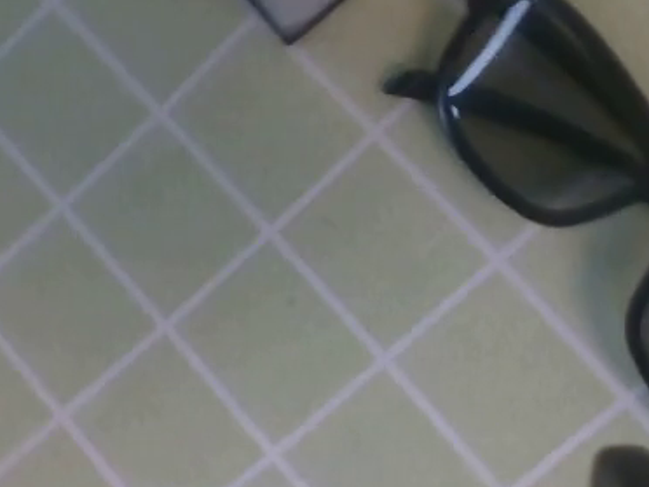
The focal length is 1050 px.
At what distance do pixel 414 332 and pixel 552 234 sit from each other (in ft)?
0.156

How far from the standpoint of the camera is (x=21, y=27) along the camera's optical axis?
0.338 metres

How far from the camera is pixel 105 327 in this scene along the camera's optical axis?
1.037ft

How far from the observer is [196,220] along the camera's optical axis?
31.9 centimetres

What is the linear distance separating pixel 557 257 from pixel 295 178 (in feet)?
0.259

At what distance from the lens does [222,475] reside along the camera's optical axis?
30.3cm

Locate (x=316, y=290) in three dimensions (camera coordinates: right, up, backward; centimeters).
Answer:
(-0.2, -1.4, -31.0)

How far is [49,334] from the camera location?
0.318 meters

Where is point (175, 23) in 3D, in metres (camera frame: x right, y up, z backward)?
(-0.046, 0.067, -0.332)

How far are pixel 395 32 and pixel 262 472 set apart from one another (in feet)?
0.446

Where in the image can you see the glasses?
(639, 191)

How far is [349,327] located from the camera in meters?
0.307

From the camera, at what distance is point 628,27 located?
1.037ft

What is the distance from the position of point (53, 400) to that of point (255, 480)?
67 mm

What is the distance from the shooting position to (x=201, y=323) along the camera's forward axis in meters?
0.312
